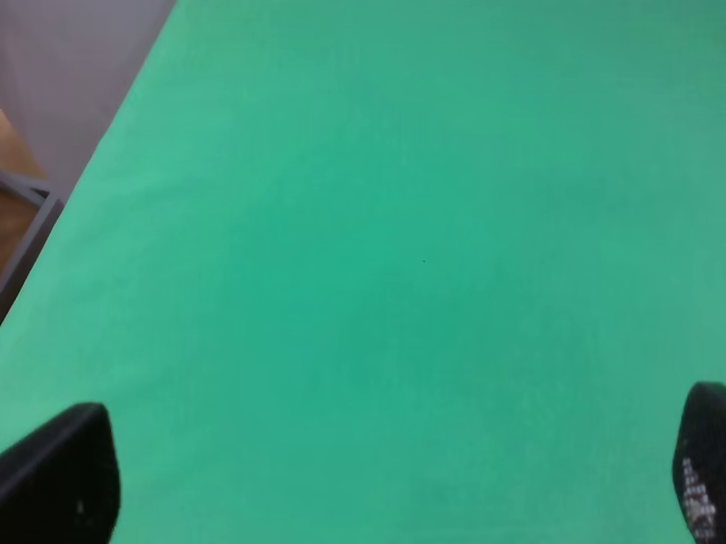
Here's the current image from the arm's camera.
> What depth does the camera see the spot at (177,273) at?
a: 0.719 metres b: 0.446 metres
b
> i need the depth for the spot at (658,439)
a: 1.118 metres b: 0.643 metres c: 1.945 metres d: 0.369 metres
d
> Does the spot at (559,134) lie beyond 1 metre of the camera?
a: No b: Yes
a
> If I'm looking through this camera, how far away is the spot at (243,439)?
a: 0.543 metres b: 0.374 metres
b
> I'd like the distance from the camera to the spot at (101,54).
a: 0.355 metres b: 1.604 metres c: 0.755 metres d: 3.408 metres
c
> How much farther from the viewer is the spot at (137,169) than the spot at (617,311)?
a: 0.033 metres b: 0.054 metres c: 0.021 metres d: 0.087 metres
d
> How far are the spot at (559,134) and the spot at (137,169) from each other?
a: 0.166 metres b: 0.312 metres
b
